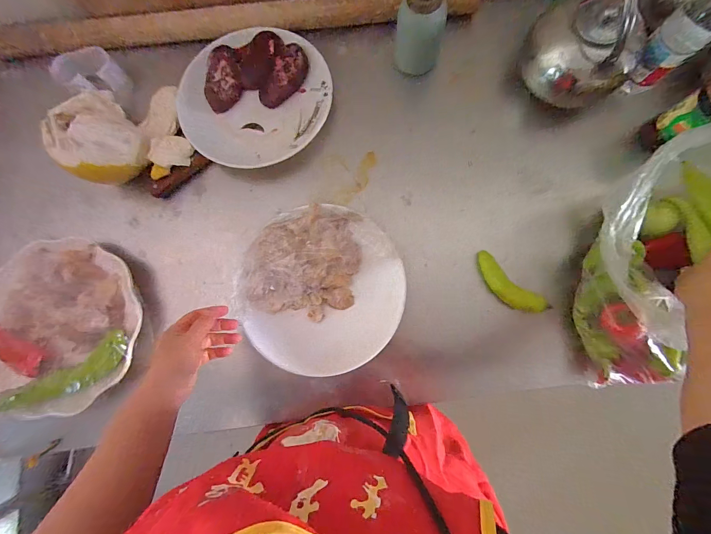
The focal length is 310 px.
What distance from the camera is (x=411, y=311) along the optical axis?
51.7 centimetres

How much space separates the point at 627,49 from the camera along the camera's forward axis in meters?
0.46

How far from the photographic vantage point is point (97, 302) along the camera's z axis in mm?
499

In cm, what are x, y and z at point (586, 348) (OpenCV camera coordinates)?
(34.4, 12.1, 46.6)

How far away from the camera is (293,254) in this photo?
1.592ft

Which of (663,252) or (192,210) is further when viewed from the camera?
(192,210)

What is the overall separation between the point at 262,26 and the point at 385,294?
51.7cm

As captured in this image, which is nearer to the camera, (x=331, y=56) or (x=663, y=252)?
(x=663, y=252)

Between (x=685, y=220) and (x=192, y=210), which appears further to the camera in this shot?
(x=192, y=210)

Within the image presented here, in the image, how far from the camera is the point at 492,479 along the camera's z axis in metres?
0.46

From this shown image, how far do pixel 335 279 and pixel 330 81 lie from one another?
34.2 cm

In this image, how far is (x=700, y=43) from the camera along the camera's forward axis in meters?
0.42

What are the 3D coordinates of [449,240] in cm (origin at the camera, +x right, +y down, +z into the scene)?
(15.6, -4.3, 51.7)

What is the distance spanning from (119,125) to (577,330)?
76.4 cm

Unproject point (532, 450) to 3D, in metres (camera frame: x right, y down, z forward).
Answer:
(0.259, 0.268, 0.458)

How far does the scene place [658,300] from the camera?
38.9 cm

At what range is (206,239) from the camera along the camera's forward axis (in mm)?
548

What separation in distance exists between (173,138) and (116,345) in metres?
0.34

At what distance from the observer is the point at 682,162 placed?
43.0 centimetres

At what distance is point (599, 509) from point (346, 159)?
2.022ft

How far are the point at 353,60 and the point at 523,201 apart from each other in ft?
1.26
